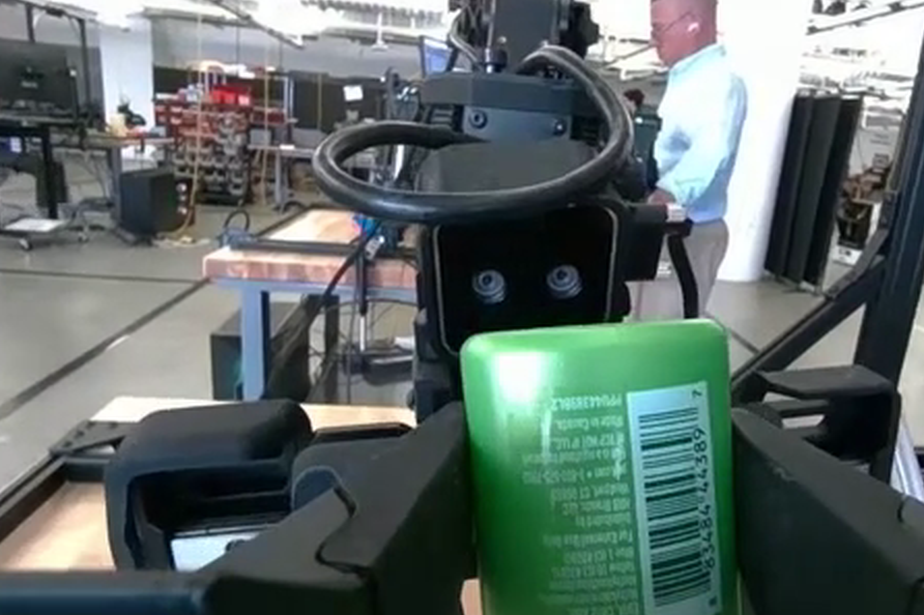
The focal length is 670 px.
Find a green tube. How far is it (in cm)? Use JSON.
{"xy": [595, 400], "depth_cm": 8.9}
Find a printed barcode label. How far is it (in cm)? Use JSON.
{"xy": [668, 411], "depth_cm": 9.1}
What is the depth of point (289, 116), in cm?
479.3
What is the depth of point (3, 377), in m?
2.867
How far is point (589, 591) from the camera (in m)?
0.089
